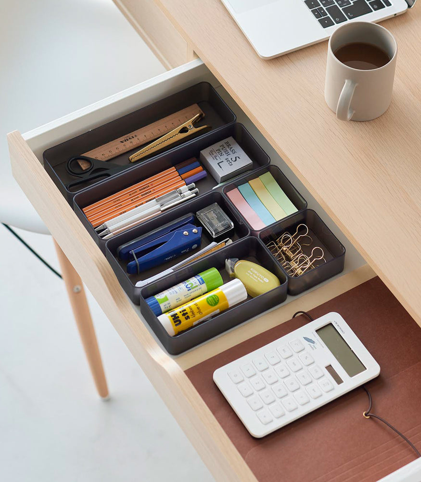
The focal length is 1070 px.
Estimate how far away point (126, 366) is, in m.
1.855
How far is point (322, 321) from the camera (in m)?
1.243
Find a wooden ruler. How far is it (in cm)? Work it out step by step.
Location: (141, 136)
Opposite edges: (79, 164), (200, 109)
Apparent size = √((200 - 79)² + (164 - 109)²) = 133 px
Actual size ≈ 17.6 cm
Depth = focal length × actual size / apparent size = 1070 × 17.6 / 133 = 141.6 cm
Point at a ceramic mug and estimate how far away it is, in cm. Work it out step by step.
Location: (356, 81)
Opposite edges: (354, 120), (365, 21)
Apparent size = √((365 - 354)² + (120 - 21)²) = 100 px
Actual size ≈ 11.2 cm
Depth = focal length × actual size / apparent size = 1070 × 11.2 / 100 = 119.8 cm
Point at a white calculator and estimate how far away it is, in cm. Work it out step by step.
Location: (295, 374)
Opposite edges: (229, 402), (363, 345)
Apparent size = √((363 - 229)² + (402 - 345)²) = 146 px
Actual size ≈ 16.5 cm
Depth = focal length × actual size / apparent size = 1070 × 16.5 / 146 = 120.9 cm
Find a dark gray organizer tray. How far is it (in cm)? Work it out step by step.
Location: (167, 164)
Opposite edges: (74, 208), (252, 138)
Apparent size = √((252 - 74)² + (208 - 138)²) = 191 px
Actual size ≈ 24.6 cm
Depth = focal length × actual size / apparent size = 1070 × 24.6 / 191 = 137.8 cm
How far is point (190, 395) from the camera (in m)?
1.133
